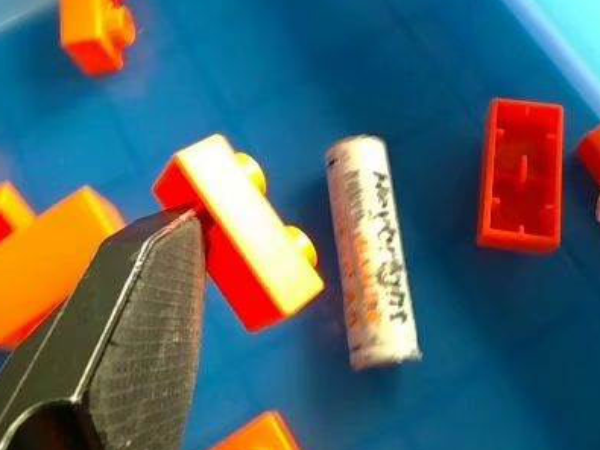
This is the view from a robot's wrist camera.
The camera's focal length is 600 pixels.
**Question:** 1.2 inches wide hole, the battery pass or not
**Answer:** Yes

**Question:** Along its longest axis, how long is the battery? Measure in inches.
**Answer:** Roughly 1.9 inches

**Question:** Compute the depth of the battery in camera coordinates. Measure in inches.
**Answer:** Roughly 4.6 inches

